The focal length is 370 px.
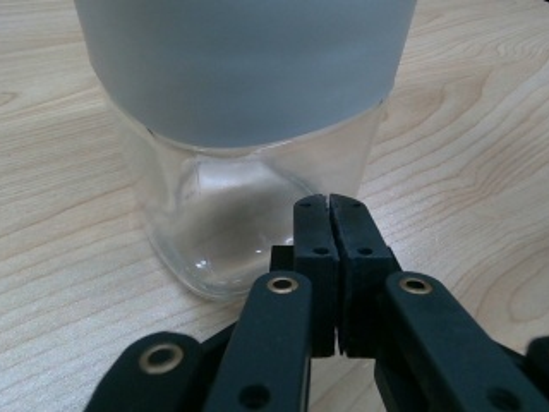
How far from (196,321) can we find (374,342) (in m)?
0.114

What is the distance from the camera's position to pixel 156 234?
0.209 metres

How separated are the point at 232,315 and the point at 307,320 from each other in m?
0.128

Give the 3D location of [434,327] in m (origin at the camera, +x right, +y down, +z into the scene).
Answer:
(0.027, 0.020, 0.061)

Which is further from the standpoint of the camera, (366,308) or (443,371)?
(366,308)

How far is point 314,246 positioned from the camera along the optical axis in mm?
88

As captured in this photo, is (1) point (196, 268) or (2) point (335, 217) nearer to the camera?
(2) point (335, 217)

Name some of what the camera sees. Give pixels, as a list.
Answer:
- glass wall (218,224)

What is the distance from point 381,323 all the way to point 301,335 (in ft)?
0.083

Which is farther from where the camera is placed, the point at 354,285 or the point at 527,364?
the point at 354,285

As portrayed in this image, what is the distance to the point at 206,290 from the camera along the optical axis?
0.627 feet

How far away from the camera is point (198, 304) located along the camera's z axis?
18.6 cm

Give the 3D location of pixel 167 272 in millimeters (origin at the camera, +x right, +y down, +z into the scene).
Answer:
(-55, 34, 195)

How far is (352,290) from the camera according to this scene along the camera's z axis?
0.267 ft

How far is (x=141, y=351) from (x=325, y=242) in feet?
0.153

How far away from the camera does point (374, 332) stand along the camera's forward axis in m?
0.083

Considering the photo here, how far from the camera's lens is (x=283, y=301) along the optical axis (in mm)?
70

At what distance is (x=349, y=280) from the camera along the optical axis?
81 mm
